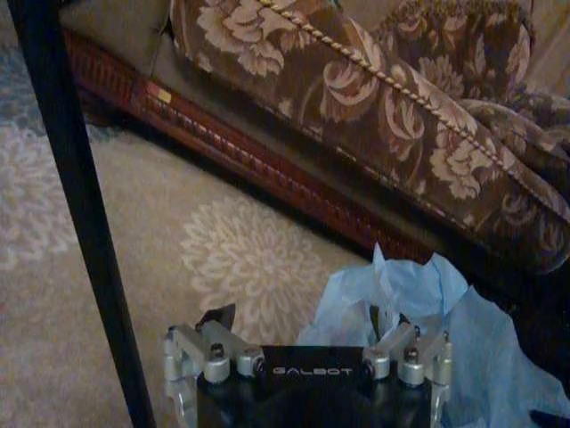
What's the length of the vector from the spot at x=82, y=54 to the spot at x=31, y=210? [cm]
31.0

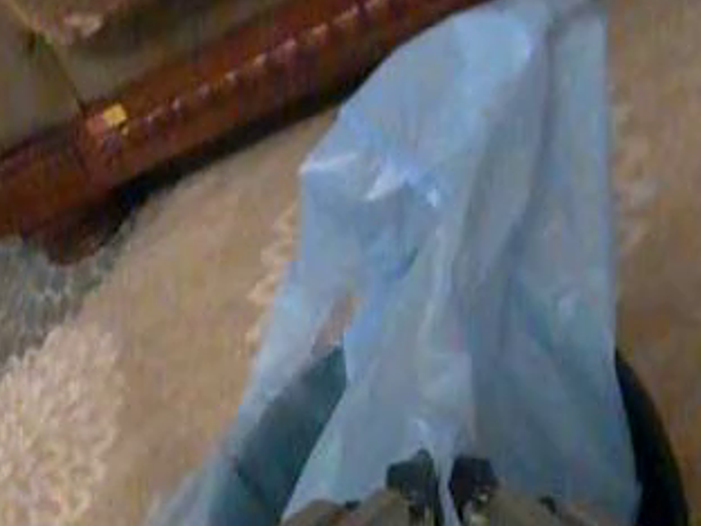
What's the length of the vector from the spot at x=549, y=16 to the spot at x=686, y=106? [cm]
46.8

